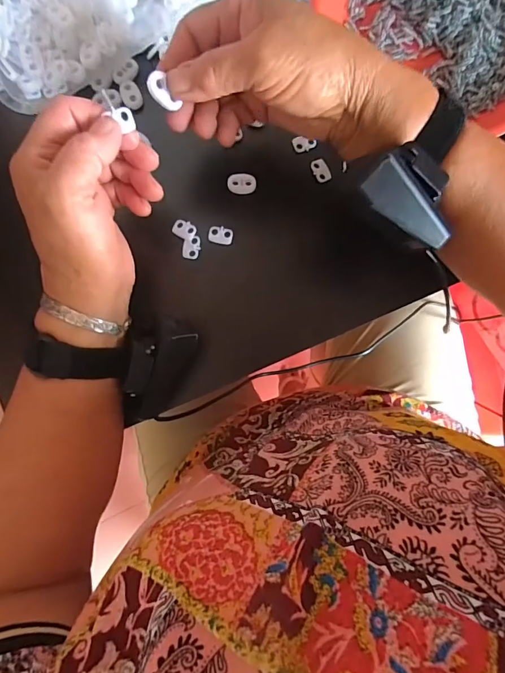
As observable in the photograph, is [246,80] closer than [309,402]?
Yes

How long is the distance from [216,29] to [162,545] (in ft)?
0.957

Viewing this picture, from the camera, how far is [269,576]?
19.6 centimetres

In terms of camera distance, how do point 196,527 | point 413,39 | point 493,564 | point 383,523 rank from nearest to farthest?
point 493,564 → point 383,523 → point 196,527 → point 413,39

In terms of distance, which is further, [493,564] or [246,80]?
[246,80]

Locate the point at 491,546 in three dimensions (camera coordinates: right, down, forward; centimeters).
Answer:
(10.1, 8.8, 17.2)

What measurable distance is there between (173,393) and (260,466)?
85 millimetres

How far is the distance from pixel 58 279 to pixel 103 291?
0.025 meters

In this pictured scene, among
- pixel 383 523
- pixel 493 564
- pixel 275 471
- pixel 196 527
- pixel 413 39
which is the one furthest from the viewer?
pixel 413 39

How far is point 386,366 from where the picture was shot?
49.7 centimetres

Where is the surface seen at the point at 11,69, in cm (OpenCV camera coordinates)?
(-17.4, -19.2, 29.4)

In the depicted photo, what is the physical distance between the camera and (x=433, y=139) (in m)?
0.230

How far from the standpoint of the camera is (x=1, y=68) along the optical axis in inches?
11.56

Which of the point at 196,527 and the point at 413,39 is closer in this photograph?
the point at 196,527

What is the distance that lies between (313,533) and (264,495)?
0.044 metres

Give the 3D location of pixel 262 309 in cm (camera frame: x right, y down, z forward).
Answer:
(1.0, -2.8, 42.0)

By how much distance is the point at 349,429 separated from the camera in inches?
10.92

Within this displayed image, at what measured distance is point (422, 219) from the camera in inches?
9.25

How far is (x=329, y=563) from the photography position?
7.54 inches

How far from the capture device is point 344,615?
177mm

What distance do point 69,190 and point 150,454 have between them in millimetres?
359

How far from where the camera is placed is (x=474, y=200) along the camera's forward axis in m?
0.240

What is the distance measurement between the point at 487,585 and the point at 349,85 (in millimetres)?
248
